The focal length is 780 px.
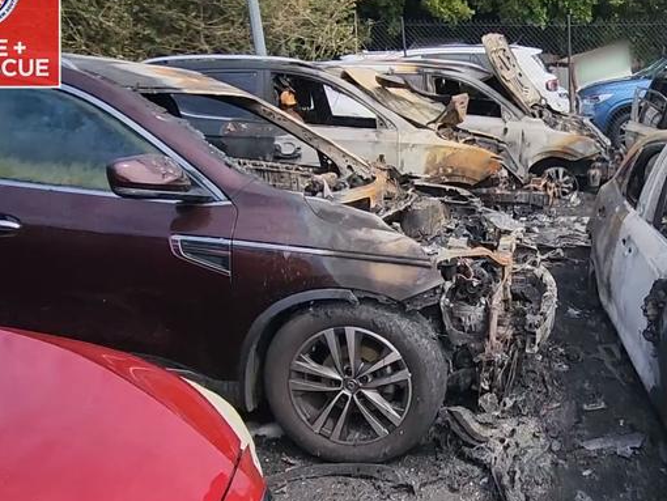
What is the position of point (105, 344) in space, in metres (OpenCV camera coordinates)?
(-0.99, 0.41, 3.44)

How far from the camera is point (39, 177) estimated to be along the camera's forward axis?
11.2ft

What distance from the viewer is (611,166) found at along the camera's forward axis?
8793mm

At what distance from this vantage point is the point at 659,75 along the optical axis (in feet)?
32.7

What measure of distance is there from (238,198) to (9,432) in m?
1.64

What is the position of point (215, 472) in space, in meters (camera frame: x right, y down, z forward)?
(-0.28, 0.53, 1.87)

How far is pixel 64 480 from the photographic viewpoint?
1692 mm

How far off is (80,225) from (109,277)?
0.25m

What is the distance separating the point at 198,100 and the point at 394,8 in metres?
14.0

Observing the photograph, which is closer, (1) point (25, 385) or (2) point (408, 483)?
(1) point (25, 385)

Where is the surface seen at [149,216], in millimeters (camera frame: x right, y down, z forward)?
(-769, -142, 3305)

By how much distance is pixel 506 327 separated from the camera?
3594mm

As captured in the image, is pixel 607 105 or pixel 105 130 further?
pixel 607 105

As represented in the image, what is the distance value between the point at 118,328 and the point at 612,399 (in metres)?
2.50

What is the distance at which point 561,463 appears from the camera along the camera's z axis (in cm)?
346

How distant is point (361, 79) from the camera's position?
25.7ft

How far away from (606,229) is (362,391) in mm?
2243

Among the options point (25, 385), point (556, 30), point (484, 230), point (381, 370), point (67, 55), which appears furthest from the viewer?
point (556, 30)

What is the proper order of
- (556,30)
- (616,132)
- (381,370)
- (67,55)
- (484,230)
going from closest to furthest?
(381,370) < (67,55) < (484,230) < (616,132) < (556,30)

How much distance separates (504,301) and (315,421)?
42.2 inches

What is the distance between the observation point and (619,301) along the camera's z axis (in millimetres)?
4132

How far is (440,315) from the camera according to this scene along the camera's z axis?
134 inches
